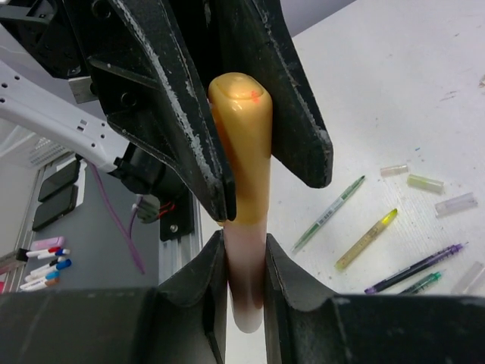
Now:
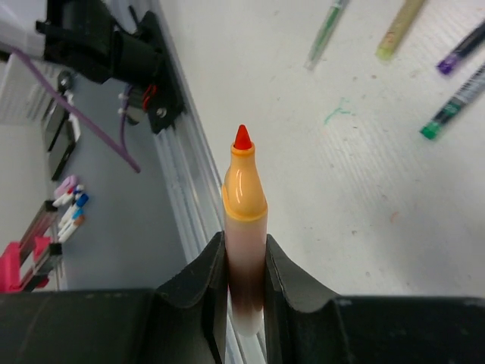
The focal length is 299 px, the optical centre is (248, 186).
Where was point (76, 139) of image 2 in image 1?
[76, 206]
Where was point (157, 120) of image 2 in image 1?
[168, 231]
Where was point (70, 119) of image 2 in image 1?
[76, 184]
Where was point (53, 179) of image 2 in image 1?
[34, 229]
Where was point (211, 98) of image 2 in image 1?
hidden
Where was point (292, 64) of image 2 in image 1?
[283, 243]
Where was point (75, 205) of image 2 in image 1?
[54, 267]
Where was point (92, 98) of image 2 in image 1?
[106, 178]
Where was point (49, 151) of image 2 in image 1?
[42, 201]
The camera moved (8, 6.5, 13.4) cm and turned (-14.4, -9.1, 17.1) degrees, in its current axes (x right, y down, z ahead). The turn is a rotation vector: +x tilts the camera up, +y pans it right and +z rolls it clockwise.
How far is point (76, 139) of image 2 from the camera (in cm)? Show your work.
Match in image 1: (76, 206)
Lens distortion: small
Without the rotation = (76, 206) rotated by (14.4, 9.1, -17.1) degrees = (136, 172)
Shift in x = 136 − 76 = 60 px
Pixels from centre = 136 − 248 = -112 px
Depth = (focal length × move right − pixels from centre × move ahead) / shift = (299 × 8 − (-112) × 13.4) / 60 = (2392 − (-1500.8)) / 60 = 3892.8 / 60 = 64.9 cm
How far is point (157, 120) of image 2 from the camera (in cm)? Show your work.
Match in image 1: (168, 231)
Lens distortion: small
Without the rotation = (168, 231) rotated by (14.4, 9.1, -17.1) degrees = (223, 170)
Shift in x = 223 − 157 = 66 px
Pixels from centre = 223 − 248 = -25 px
Depth = (focal length × move right − pixels from centre × move ahead) / shift = (299 × 8 − (-25) × 13.4) / 66 = (2392 − (-335)) / 66 = 2727 / 66 = 41.3 cm
